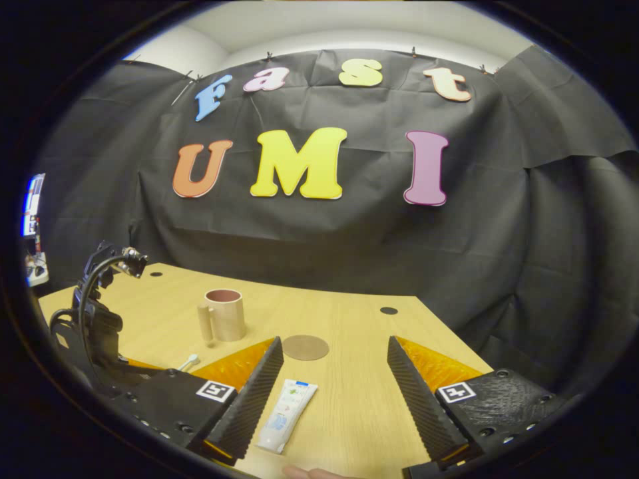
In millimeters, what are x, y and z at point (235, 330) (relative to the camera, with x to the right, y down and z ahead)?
(-167, 195, 354)

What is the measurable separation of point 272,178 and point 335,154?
0.25 metres

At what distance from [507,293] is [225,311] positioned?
0.90 metres

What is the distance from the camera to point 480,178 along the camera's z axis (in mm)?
556

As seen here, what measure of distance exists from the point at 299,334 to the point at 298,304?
0.16 m

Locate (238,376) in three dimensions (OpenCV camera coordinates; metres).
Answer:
(-0.045, 0.081, 0.084)

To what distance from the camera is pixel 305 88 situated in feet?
2.42

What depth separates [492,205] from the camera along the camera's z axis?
21.67 inches

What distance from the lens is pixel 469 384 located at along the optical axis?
2.11 inches

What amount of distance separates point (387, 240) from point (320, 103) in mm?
698

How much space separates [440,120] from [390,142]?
0.787 ft

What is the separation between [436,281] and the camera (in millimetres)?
635

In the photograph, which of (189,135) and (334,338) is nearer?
(334,338)

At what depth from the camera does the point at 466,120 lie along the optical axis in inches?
21.38

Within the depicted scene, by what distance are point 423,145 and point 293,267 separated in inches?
26.46

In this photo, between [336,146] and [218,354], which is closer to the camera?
[218,354]

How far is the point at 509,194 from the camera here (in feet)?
1.71

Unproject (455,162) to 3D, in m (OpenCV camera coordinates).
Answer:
(0.459, -0.307, 0.578)

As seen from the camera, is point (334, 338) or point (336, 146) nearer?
point (334, 338)

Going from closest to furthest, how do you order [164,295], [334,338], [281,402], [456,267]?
[281,402] → [334,338] → [164,295] → [456,267]

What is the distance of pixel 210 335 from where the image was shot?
1.049 ft

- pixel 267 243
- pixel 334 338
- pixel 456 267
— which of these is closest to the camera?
pixel 334 338

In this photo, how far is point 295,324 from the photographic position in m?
0.45
